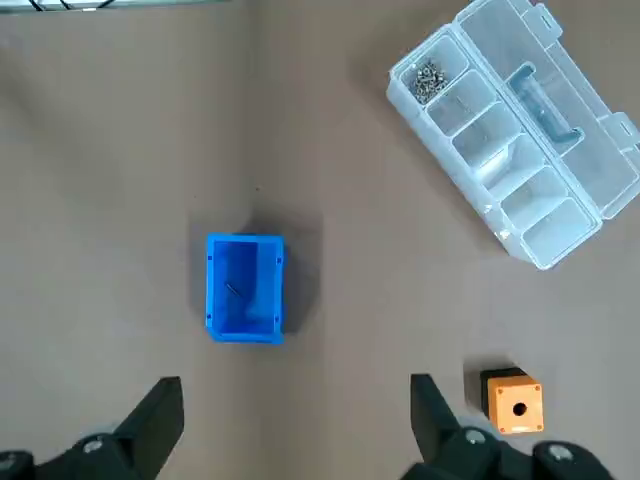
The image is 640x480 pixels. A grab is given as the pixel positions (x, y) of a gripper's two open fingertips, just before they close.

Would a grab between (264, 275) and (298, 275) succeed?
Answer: Yes

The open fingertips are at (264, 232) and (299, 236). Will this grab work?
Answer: No

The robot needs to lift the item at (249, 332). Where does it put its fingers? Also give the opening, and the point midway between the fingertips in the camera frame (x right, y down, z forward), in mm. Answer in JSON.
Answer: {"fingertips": [[263, 277], [298, 278]], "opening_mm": 54, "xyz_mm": [-61, 55, 597]}

